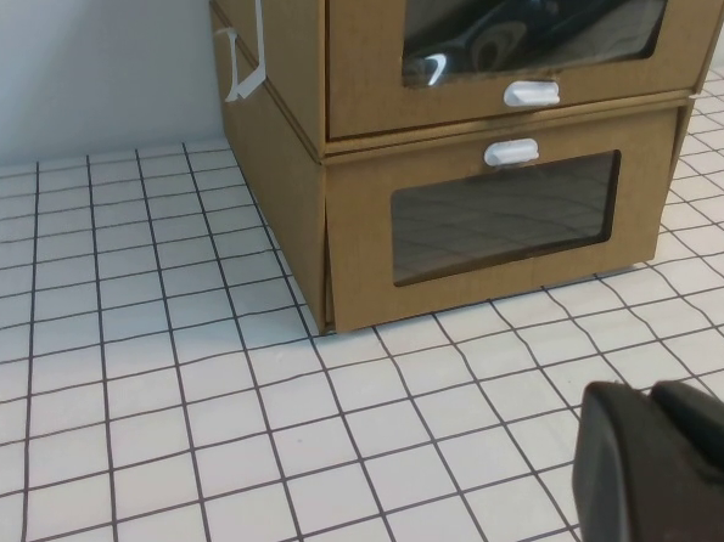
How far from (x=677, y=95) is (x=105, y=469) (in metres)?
0.444

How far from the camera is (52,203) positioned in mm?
660

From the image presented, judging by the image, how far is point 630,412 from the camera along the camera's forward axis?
0.333 feet

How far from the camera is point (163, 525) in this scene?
39.9 cm

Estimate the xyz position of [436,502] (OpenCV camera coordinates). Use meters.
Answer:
(0.042, 0.131, 0.416)

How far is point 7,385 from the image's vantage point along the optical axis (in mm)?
480

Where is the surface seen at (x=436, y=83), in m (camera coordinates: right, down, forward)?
(0.045, -0.115, 0.452)

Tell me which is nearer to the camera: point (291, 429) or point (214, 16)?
point (291, 429)

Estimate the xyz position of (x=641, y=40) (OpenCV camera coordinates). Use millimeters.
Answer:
(180, -149, 484)

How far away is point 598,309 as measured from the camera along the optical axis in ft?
1.828

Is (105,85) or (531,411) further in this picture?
(105,85)

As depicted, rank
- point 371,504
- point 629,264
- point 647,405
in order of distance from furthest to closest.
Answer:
point 629,264 > point 371,504 > point 647,405

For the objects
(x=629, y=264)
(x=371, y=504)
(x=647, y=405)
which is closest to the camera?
(x=647, y=405)

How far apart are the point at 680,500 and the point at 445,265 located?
0.452m

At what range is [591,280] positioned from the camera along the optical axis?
0.587 m

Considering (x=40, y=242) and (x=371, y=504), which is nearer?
(x=371, y=504)

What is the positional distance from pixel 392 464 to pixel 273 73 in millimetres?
281

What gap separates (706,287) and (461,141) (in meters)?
0.250

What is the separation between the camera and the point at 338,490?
42.0cm

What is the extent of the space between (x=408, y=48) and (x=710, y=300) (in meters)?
0.312

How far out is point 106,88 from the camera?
711mm

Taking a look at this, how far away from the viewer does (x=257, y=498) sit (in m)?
0.414

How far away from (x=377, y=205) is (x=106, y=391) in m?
0.214
